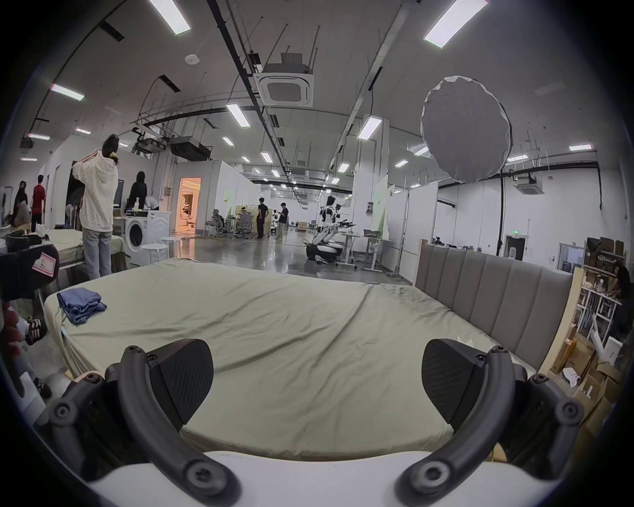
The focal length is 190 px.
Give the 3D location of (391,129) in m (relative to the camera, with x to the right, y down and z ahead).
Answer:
(3.003, -5.054, 6.155)

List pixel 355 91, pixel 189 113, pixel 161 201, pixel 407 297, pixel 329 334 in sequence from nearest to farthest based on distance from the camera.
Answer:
pixel 329 334, pixel 407 297, pixel 189 113, pixel 355 91, pixel 161 201

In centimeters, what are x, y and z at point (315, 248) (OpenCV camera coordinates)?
(-4.2, -12.6, 431.0)

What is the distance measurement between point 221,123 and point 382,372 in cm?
988.6

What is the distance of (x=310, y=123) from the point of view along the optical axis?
651.1cm

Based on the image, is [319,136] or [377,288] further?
[319,136]

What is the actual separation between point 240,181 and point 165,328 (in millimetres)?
8673

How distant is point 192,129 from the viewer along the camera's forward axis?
5.725 m

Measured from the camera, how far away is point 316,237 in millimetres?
4430

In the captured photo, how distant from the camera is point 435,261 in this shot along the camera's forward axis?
1.094m

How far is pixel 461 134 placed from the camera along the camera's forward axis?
0.906 meters

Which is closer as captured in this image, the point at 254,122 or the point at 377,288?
the point at 377,288

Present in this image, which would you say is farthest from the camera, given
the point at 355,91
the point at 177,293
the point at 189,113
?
the point at 355,91

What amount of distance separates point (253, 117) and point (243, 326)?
807.0cm

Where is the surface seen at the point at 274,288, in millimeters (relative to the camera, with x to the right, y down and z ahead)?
(-227, 188, 986)

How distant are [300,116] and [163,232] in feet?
21.998

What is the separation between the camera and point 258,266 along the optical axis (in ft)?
11.587

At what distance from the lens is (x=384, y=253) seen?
4.457 meters

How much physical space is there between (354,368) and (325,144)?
9.463 m

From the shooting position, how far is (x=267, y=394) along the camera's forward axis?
1.036 feet

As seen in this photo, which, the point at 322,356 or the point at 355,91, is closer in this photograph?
the point at 322,356

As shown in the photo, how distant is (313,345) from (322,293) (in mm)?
488

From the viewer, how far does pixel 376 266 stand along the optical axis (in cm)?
443.5
